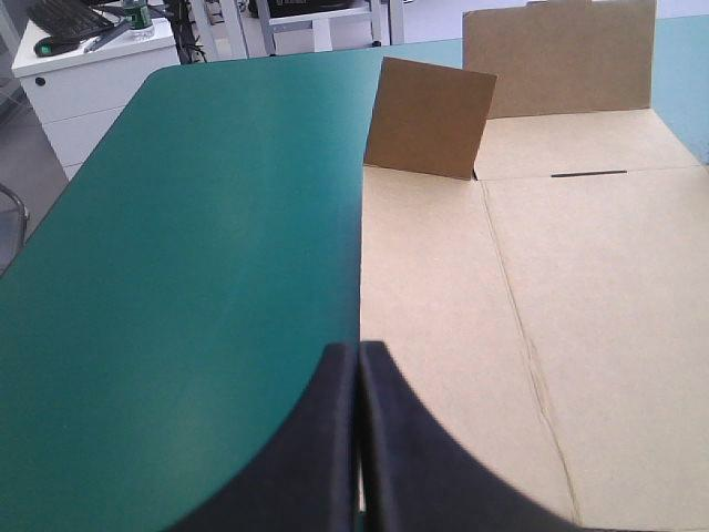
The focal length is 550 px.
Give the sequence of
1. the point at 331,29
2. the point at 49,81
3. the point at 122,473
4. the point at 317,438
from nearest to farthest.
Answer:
the point at 317,438 → the point at 122,473 → the point at 49,81 → the point at 331,29

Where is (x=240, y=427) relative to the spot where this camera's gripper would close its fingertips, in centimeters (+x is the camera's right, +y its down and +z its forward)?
(-6.2, 7.3, 18.3)

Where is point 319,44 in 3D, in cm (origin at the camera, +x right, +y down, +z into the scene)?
(-14.1, -88.8, 252.1)

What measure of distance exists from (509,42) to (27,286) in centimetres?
44.5

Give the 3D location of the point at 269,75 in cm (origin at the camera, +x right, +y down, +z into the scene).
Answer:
(-9.9, -20.1, 67.8)

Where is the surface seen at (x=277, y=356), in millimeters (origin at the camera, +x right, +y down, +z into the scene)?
(-45, 73, 338)

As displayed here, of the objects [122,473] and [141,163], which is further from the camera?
[141,163]

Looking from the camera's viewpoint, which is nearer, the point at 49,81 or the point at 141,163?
the point at 141,163

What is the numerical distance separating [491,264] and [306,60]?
0.435 metres

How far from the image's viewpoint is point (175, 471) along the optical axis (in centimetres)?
28.7

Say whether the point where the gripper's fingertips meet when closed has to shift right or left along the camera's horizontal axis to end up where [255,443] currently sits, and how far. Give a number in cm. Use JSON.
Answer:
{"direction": "left", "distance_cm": 5.2}

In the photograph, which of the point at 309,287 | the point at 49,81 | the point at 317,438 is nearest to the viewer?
the point at 317,438

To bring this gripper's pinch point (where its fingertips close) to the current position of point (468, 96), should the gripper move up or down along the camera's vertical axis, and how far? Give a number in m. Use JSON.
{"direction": "up", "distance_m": 0.137}

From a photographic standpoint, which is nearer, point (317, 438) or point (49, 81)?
point (317, 438)

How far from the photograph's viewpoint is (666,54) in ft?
1.998

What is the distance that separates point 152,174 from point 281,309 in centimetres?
23.5

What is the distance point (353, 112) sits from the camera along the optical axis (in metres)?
0.580

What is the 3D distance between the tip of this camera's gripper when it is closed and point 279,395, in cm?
21.0

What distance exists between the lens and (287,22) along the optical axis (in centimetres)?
284.3

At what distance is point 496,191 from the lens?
448 mm

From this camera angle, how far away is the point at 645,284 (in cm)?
35.5

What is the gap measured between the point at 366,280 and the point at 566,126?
0.267 metres

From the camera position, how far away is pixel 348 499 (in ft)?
0.218

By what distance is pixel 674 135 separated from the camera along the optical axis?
0.483m

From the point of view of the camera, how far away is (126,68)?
1.474 m

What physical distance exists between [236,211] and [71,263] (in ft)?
0.433

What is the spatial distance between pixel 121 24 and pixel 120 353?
137.2cm
